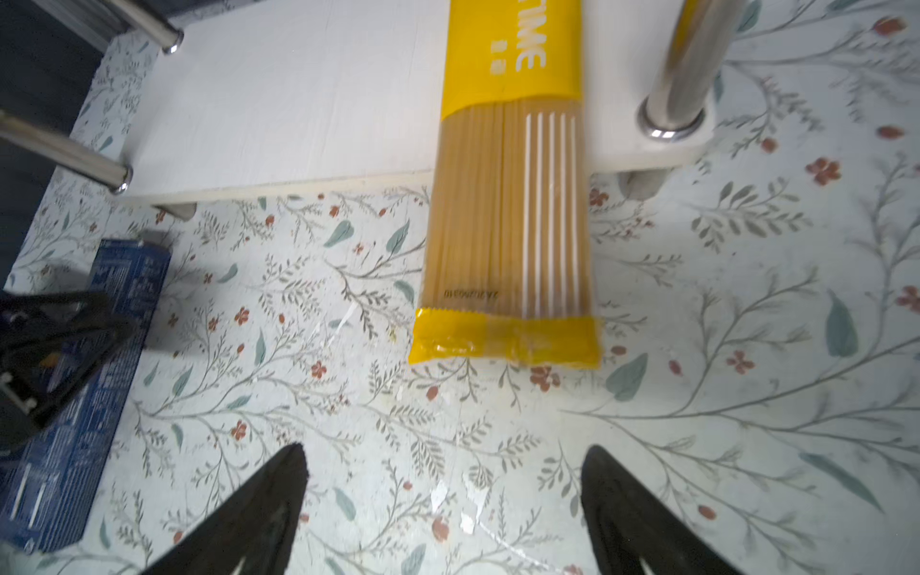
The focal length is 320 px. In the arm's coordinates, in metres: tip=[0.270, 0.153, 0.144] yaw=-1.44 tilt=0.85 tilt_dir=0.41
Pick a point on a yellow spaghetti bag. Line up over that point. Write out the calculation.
Yellow spaghetti bag: at (508, 224)
Spot straight below the gripper: (506, 433)
Gap right in the picture ~ 0.018 m
Gap up in the picture ~ 0.096 m
Picture right, in the arm's axes = (cos(yaw), sin(yaw)) = (cos(-1.44), sin(-1.44)) = (0.130, -0.991)
Picture up, in the arm's axes = (-sin(yaw), cos(yaw)) = (0.991, 0.130)
Move = gap right * picture right + gap up * picture up = 0.018 * (0.130, -0.991) + 0.096 * (0.991, 0.130) = (0.097, -0.005) m
New position = tip + move = (0.270, 0.153) + (0.097, -0.005) = (0.367, 0.148) m
Length of the move = sqrt(0.097**2 + (-0.005)**2) = 0.097 m
Lined up before moving (within 0.02 m)? 0.097 >= 0.02, so no
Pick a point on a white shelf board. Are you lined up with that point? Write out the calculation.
White shelf board: at (298, 100)
Spot straight below the gripper: (506, 433)
Gap right in the picture ~ -0.147 m
Gap up in the picture ~ 0.236 m
Picture right, in the arm's axes = (cos(yaw), sin(yaw)) = (cos(-1.44), sin(-1.44)) = (0.130, -0.991)
Picture up, in the arm's axes = (-sin(yaw), cos(yaw)) = (0.991, 0.130)
Move = gap right * picture right + gap up * picture up = -0.147 * (0.130, -0.991) + 0.236 * (0.991, 0.130) = (0.215, 0.176) m
New position = tip + move = (0.270, 0.153) + (0.215, 0.176) = (0.485, 0.329) m
Length of the move = sqrt(0.215**2 + 0.176**2) = 0.278 m
Lined up (within 0.02 m)? 0.278 >= 0.02, so no
